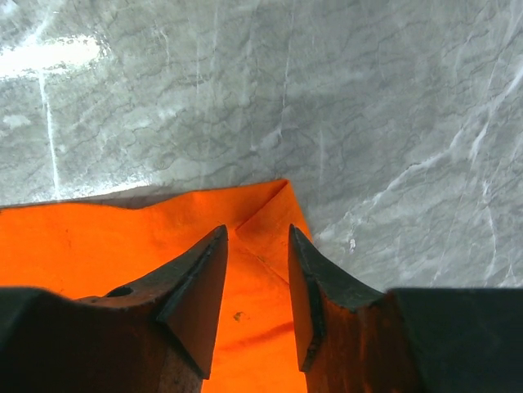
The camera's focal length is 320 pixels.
Is the orange cloth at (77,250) on the gripper's right or left side?
A: right
B: left
B
